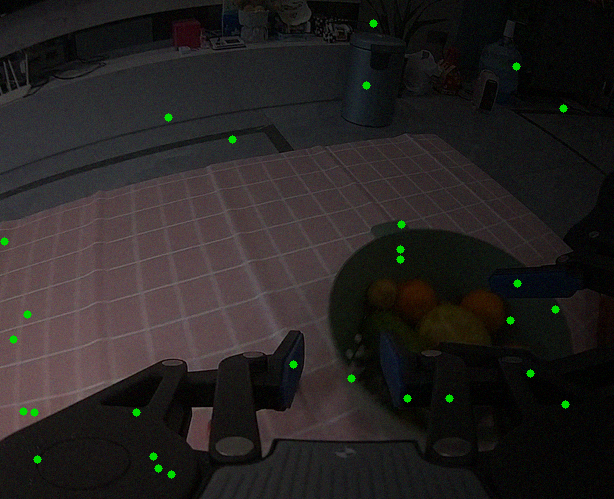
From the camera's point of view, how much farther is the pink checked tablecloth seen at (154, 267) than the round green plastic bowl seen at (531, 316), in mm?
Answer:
98mm
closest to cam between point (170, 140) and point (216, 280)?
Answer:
point (216, 280)
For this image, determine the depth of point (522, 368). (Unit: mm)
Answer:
85mm
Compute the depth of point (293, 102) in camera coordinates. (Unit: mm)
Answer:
1685mm
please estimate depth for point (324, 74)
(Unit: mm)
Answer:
1633mm
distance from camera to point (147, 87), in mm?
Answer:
1349mm
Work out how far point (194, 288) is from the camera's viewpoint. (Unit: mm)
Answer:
356mm
